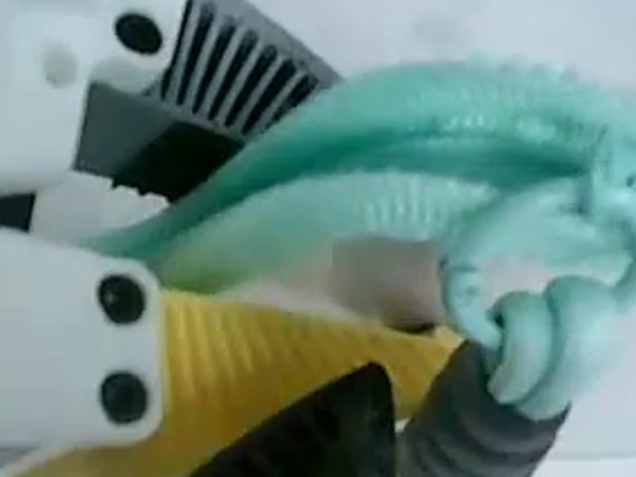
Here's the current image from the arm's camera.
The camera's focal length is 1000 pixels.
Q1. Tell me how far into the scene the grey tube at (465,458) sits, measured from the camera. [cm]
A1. 12.8 cm

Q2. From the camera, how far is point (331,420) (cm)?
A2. 11.9 cm

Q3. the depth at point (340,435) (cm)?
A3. 11.6 cm

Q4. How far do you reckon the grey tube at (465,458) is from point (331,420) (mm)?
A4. 21 mm

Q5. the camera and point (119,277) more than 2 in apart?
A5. Yes

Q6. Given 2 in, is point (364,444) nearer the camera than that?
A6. No

